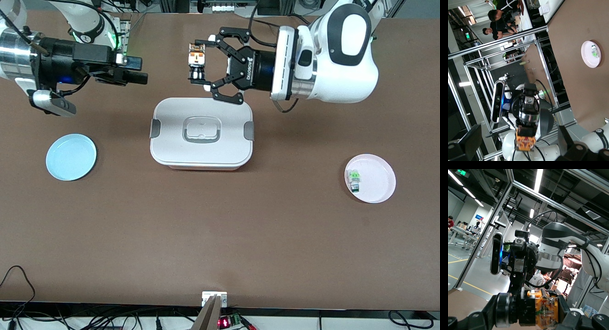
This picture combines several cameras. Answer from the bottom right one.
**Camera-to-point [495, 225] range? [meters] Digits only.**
1.274

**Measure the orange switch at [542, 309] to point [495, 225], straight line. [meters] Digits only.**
1.227

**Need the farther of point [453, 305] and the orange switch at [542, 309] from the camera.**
point [453, 305]

